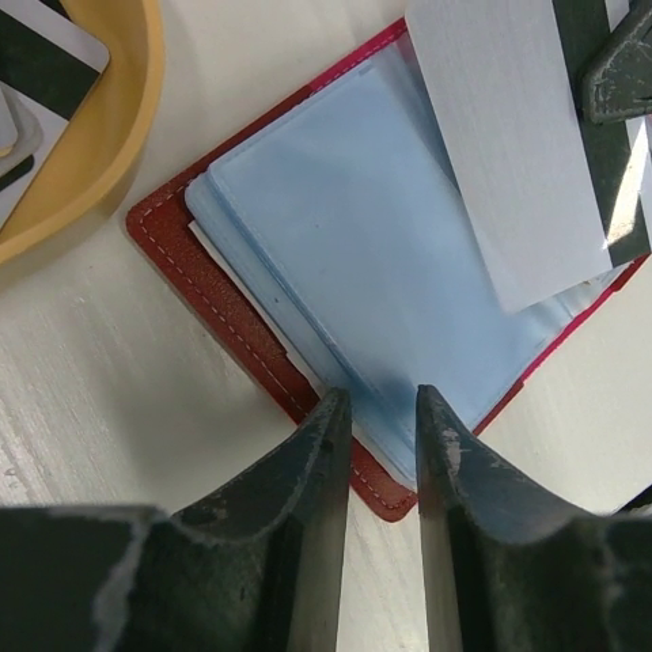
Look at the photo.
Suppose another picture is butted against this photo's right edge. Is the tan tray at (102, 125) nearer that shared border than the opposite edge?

No

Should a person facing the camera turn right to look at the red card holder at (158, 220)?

Yes

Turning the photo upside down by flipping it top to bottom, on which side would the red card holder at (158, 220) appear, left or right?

Left

